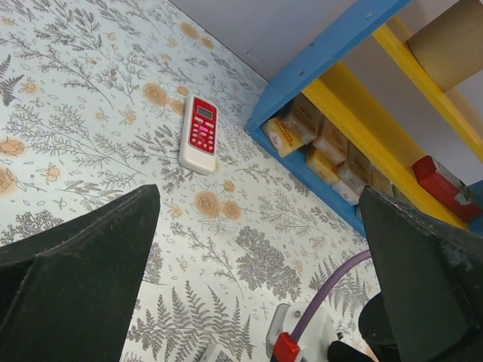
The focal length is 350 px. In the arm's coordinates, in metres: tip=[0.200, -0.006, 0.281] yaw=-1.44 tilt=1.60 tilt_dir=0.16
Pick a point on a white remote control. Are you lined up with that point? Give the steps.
White remote control: at (198, 143)
Going straight down, the gripper lands at: (57, 326)
Gap right in the image: about 0.088 m
Gap up in the image: about 0.258 m
Image right, in the arm's axes = (cos(yaw), sin(yaw)) = (cos(-1.44), sin(-1.44)) = (0.130, -0.991)
Image up, in the arm's axes = (-sin(yaw), cos(yaw)) = (0.991, 0.130)
Move = gap right * image right + gap up * image up = 0.088 * (0.130, -0.991) + 0.258 * (0.991, 0.130) = (0.267, -0.054) m
Goal = tip + move = (0.200, -0.006) + (0.267, -0.054) = (0.467, -0.060) m
Length of the move = sqrt(0.267^2 + (-0.054)^2) = 0.272 m
Lined up (within 0.02 m)? 0.272 >= 0.02, so no
